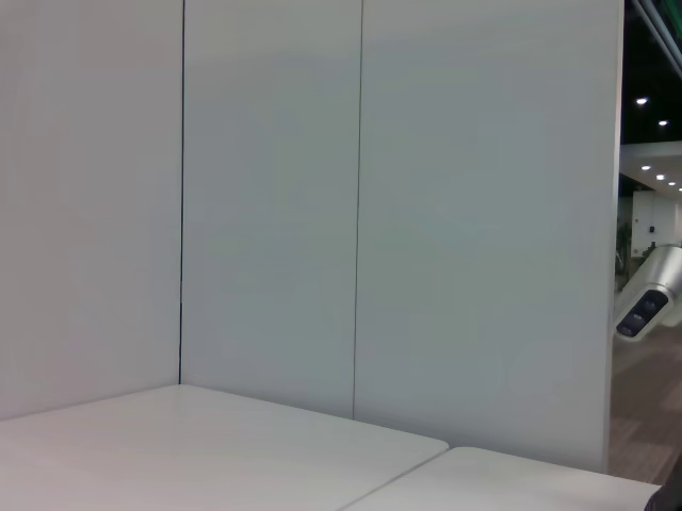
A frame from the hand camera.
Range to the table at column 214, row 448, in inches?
Roughly 35.2 inches from the viewpoint.
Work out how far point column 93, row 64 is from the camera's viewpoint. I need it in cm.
The camera is 109.9 centimetres from point column 93, row 64.
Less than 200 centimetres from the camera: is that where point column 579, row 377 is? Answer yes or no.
yes
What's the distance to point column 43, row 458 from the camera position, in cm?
Roughly 84.7 centimetres.
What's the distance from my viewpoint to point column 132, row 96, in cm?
Its depth is about 116.1 centimetres.
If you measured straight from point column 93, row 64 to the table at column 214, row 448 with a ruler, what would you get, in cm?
approx 66.8 centimetres
